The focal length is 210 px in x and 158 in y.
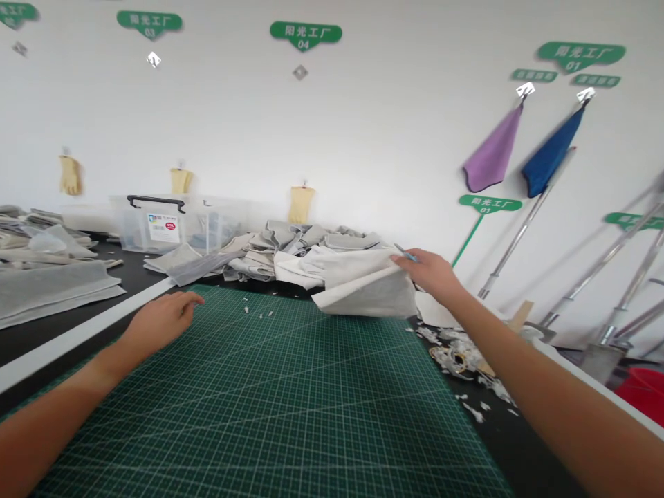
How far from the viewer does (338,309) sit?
486 millimetres

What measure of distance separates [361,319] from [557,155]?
4.669ft

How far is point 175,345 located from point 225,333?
3.61 inches

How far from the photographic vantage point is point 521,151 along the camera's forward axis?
1.14 metres

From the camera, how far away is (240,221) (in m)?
1.09

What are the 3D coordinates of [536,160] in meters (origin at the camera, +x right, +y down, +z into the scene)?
(0.964, -0.567, 1.173)

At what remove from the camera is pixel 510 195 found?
51.67 inches

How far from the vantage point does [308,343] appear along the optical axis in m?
0.45

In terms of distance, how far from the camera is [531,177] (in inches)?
47.86

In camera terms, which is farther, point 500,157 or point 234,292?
point 500,157

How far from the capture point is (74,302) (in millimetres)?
403

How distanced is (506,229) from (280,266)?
1429 mm

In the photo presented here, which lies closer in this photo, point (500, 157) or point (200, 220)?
point (200, 220)

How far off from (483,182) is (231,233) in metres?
1.35

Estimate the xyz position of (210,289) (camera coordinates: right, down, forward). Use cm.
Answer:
(-35.0, 15.6, 56.9)

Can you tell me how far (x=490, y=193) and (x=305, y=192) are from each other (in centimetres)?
100.8

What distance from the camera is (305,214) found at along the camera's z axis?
1.24m

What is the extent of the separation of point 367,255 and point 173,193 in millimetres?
1407

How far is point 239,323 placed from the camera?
46.2 centimetres

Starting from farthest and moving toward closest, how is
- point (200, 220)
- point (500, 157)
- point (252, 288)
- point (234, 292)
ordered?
point (500, 157) > point (200, 220) > point (252, 288) > point (234, 292)

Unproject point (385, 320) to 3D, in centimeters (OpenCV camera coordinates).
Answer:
(13.6, 24.9, 58.7)

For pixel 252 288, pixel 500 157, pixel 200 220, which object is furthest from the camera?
pixel 500 157

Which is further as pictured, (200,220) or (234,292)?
(200,220)
